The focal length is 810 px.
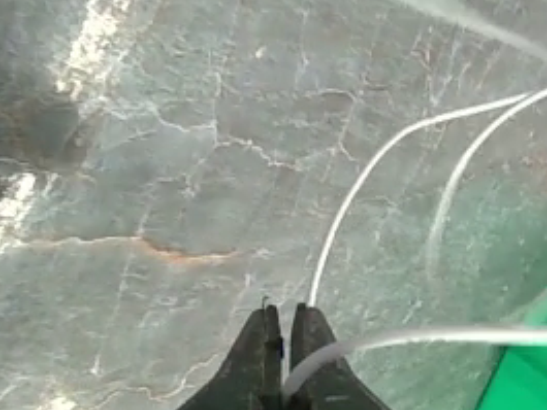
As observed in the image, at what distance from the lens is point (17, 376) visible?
165mm

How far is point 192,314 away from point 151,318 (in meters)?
0.01

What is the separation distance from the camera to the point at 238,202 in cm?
18.4

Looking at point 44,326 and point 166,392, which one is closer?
point 44,326

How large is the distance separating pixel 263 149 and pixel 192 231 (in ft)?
0.08

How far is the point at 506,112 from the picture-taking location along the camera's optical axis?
0.826 feet

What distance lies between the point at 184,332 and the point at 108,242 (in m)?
0.04

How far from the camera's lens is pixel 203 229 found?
18.1 cm

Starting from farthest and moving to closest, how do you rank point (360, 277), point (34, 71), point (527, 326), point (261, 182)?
1. point (527, 326)
2. point (360, 277)
3. point (261, 182)
4. point (34, 71)

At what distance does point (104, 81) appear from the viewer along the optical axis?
5.55 inches

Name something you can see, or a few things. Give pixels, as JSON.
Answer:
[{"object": "white cable", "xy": [512, 332]}]

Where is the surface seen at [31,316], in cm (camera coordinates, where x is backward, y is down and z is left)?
(-15.9, 2.2, 4.7)

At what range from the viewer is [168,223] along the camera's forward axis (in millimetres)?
171

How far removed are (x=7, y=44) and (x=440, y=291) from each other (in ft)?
0.66

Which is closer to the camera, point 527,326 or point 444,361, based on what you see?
point 444,361

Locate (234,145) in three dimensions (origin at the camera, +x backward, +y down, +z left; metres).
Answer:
(-0.173, -0.013, 0.008)

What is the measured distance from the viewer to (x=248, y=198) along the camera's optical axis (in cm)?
18.6

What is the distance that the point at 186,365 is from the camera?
0.672 ft
